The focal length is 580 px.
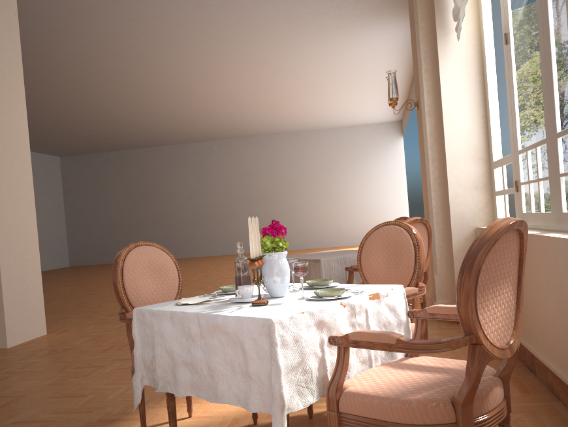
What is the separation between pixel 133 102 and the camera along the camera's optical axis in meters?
13.5

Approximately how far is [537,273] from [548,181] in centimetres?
57

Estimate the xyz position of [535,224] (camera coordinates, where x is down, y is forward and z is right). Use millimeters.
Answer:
(68, 3537, 1541)

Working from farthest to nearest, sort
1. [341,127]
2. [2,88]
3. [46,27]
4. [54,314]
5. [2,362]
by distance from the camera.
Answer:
1. [341,127]
2. [46,27]
3. [54,314]
4. [2,88]
5. [2,362]

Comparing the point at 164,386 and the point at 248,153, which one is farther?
the point at 248,153

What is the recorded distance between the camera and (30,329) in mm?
5794

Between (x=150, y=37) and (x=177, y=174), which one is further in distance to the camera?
(x=177, y=174)

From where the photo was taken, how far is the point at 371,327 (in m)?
2.12

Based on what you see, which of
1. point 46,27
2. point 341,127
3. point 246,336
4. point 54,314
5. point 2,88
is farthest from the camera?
point 341,127

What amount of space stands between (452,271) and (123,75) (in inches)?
325

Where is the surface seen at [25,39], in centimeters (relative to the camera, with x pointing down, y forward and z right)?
(-259, 877, -386)

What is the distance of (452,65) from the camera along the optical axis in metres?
4.84

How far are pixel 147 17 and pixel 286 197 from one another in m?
11.9

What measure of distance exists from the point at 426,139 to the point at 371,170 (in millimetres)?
14437

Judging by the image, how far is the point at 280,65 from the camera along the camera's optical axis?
11.3m

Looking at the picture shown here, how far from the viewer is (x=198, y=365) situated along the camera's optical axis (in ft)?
6.60

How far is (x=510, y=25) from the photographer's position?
3853 millimetres

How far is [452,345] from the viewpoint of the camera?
5.16ft

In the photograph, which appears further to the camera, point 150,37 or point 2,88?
point 150,37

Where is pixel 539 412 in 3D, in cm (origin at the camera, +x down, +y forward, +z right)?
(92, 264, 118)

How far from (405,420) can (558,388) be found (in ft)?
4.97

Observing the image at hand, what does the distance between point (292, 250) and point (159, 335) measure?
17.3 meters

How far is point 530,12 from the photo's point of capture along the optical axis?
3380mm
